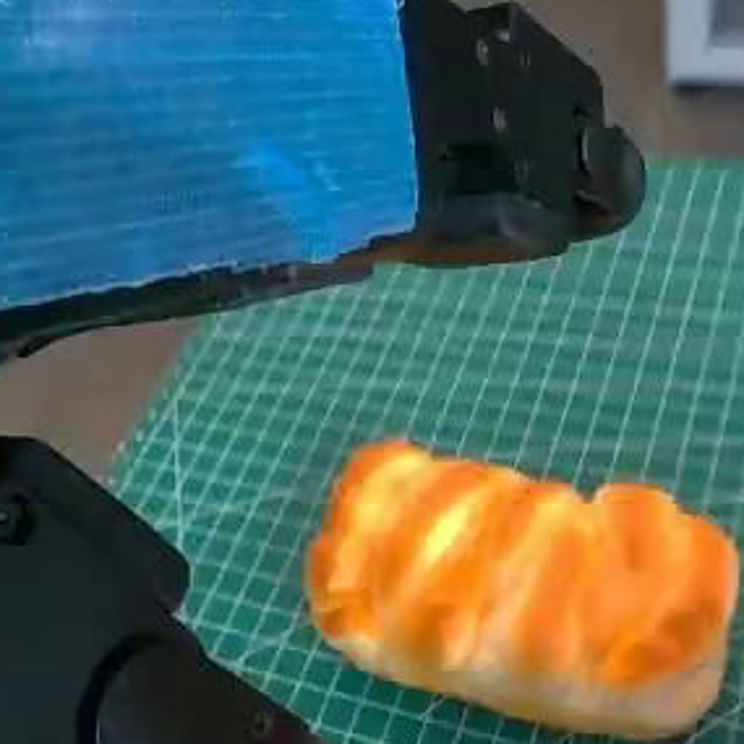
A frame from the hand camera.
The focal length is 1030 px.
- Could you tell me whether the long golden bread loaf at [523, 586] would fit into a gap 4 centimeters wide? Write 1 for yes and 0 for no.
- 0
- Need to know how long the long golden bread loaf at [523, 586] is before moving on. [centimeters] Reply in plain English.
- around 10.8 centimeters
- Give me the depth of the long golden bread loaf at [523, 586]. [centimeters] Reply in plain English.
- It's 24.4 centimeters away.
